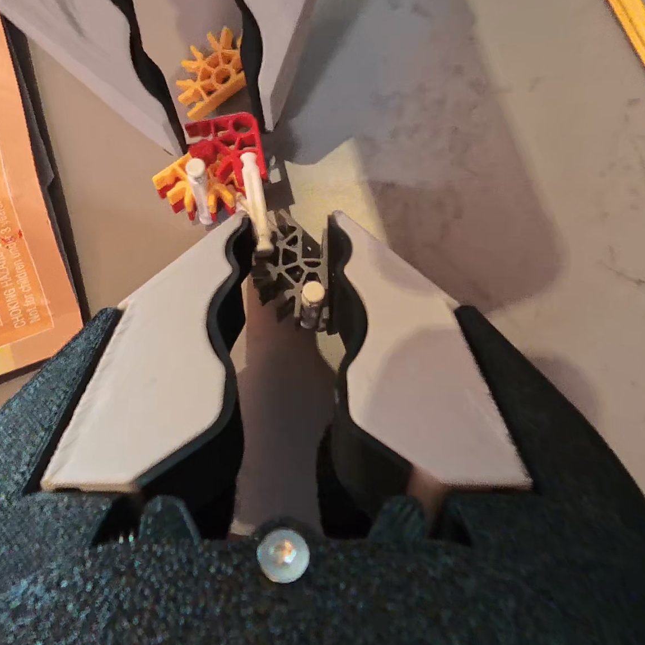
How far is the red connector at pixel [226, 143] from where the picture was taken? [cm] Approximately 13.8 cm
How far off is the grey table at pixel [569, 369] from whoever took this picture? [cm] Approximately 14.2 cm
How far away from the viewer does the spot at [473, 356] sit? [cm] Approximately 8.6 cm
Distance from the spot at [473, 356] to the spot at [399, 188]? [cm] Approximately 8.1 cm
